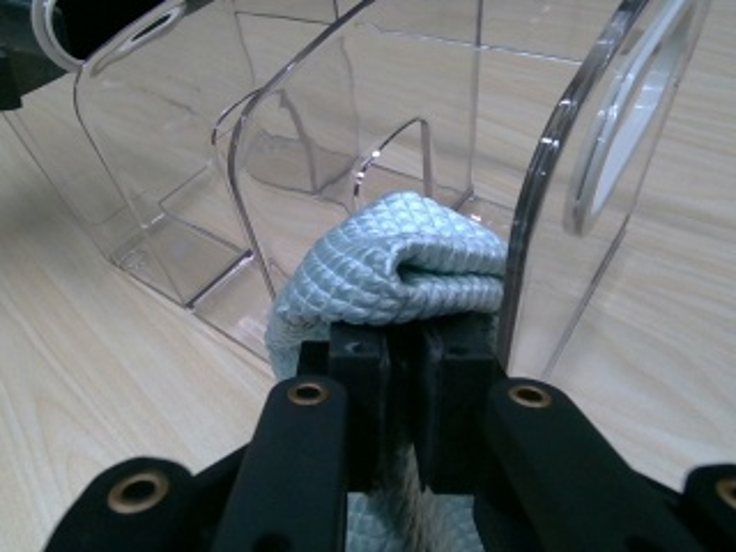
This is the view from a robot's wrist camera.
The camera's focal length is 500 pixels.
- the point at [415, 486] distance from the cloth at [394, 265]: 4 cm.
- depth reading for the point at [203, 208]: 31 cm.
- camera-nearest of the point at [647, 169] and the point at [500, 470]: The point at [500, 470].
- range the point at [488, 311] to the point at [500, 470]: 3 cm.
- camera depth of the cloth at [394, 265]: 8 cm.
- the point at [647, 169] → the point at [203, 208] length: 25 cm.
